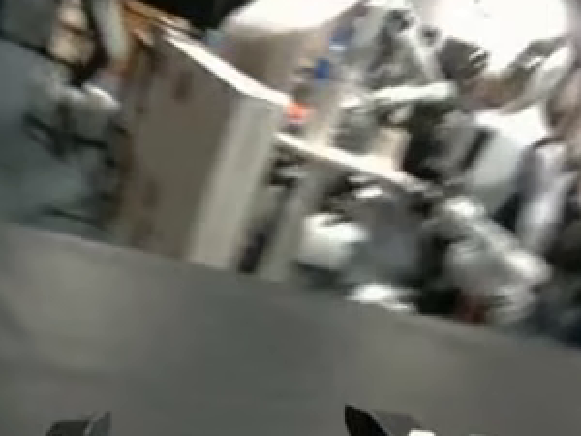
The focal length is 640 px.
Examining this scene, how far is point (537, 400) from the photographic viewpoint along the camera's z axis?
66.4cm

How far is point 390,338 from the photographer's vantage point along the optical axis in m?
0.655

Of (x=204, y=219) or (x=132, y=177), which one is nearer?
(x=204, y=219)

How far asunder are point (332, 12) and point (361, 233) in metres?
1.159

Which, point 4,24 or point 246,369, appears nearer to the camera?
point 246,369

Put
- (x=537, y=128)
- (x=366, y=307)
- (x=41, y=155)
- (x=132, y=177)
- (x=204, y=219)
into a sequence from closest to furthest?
1. (x=366, y=307)
2. (x=204, y=219)
3. (x=132, y=177)
4. (x=537, y=128)
5. (x=41, y=155)

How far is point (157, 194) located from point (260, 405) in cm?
124.8

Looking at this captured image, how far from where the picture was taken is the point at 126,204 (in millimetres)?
1866

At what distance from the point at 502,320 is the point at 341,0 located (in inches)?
51.40

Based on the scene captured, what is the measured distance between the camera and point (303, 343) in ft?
1.840

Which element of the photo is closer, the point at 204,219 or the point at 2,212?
the point at 204,219

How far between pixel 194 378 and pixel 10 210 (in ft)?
7.381

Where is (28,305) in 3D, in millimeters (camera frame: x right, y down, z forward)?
(-190, 62, 437)

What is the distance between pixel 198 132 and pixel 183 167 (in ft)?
0.330

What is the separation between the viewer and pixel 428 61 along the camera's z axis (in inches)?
115.48

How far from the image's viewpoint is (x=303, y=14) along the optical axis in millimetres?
2588

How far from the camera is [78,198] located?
9.144 feet

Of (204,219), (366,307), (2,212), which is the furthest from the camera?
(2,212)

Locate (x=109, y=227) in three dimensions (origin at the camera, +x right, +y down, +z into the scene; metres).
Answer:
(-0.585, 0.030, 1.999)

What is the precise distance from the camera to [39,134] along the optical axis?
3445 mm

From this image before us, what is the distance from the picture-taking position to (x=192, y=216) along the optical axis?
4.639 ft

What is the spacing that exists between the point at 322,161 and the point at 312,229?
4.732 ft

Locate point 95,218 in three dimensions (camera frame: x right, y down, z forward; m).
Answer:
(-0.812, -0.001, 2.576)
